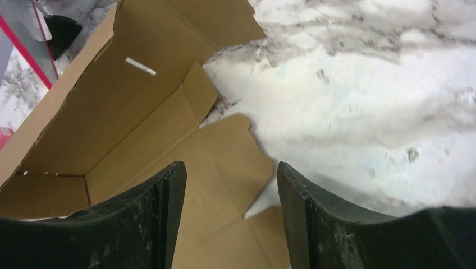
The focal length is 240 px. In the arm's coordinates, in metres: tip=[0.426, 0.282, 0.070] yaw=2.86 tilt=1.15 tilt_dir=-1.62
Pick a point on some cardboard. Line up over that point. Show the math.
Cardboard: pixel (109, 127)
Going straight down, the gripper lands at: (262, 171)
Offset right in the image ≈ -0.153 m
Offset up in the image ≈ 0.049 m
Image right, in the arm's axes = (cos(yaw), sin(yaw)) = (cos(2.86), sin(2.86)) = (-0.961, 0.278)
Image up, in the arm's axes = (-sin(yaw), cos(yaw)) = (-0.278, -0.961)
Move = offset right * image right + offset up * image up = -0.153 * (-0.961, 0.278) + 0.049 * (-0.278, -0.961) = (0.133, -0.090) m
Goal = tip + move = (0.426, 0.282) + (0.133, -0.090) = (0.559, 0.192) m
Length of the move = sqrt(0.133^2 + (-0.090)^2) = 0.161 m
Lined up to begin with (within 0.02 m)? 0.161 >= 0.02, so no
